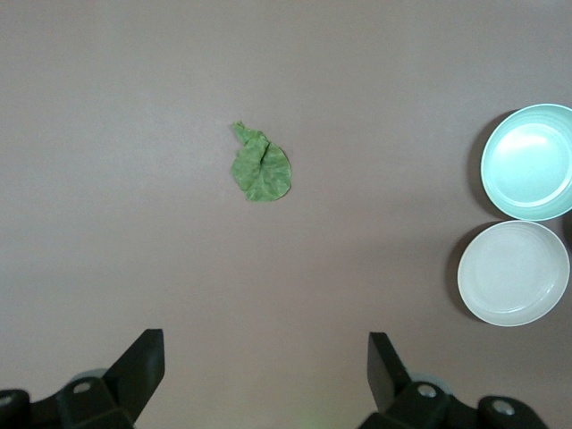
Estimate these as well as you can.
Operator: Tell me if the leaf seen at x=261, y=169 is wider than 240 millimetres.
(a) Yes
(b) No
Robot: b
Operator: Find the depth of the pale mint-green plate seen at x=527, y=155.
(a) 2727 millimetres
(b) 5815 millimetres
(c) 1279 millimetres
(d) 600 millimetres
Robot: d
